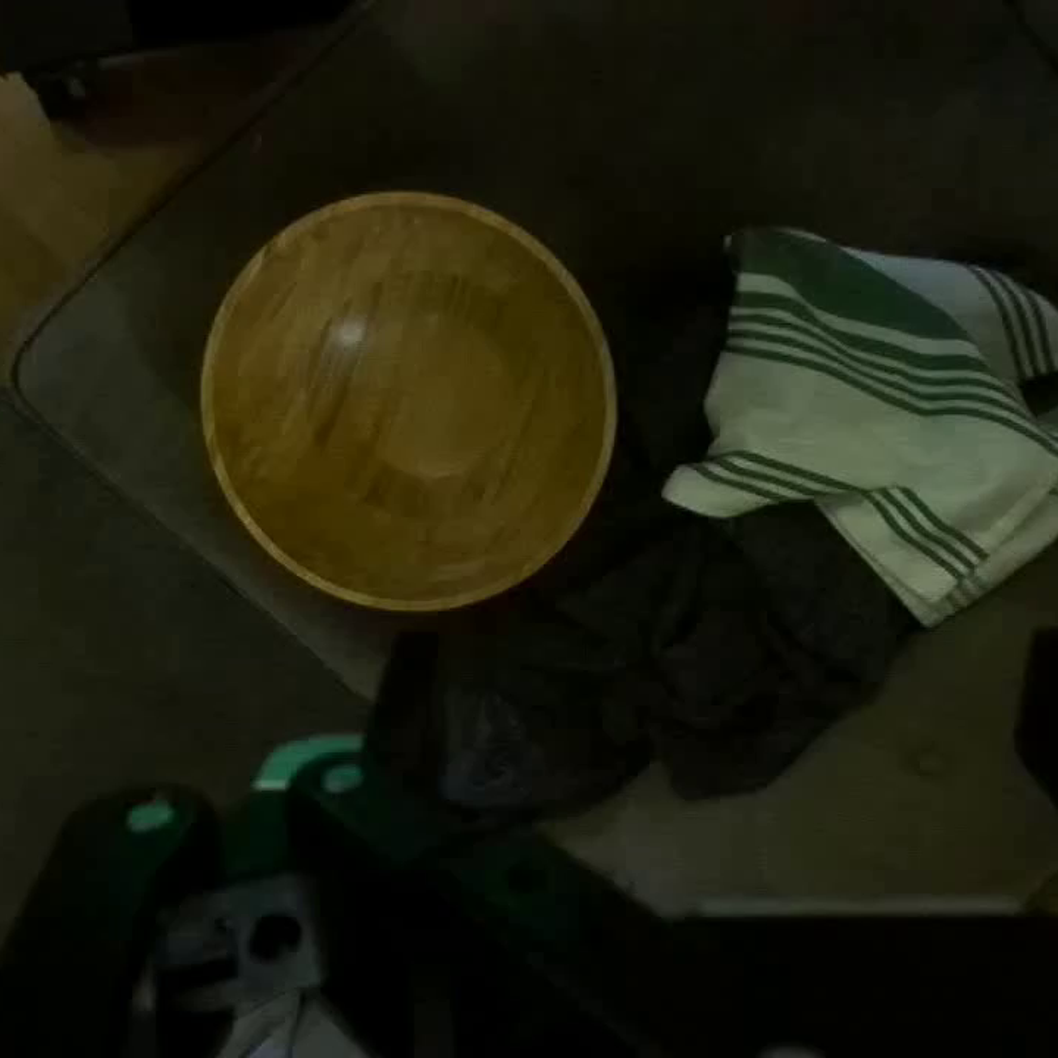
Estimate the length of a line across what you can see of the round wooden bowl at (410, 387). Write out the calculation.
Actual size ≈ 28.0 cm
Edges: (203, 411), (614, 393)
Size in pixels = √((614 - 203)² + (411 - 393)²) = 411 px
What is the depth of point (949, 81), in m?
0.871
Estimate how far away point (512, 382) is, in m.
0.830
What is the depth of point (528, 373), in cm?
81.9
